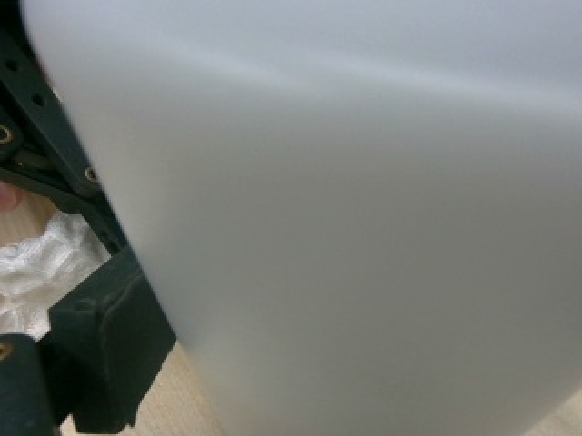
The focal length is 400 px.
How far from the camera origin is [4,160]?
0.423ft

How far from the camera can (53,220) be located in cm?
16.7

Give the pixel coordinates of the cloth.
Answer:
(15, 273)

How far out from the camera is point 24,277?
0.461 feet

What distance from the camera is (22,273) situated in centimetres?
14.1

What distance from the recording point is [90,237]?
16.1 cm

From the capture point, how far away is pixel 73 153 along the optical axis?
5.03 inches

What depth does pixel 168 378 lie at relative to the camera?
124 mm

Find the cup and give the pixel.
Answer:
[397, 226]
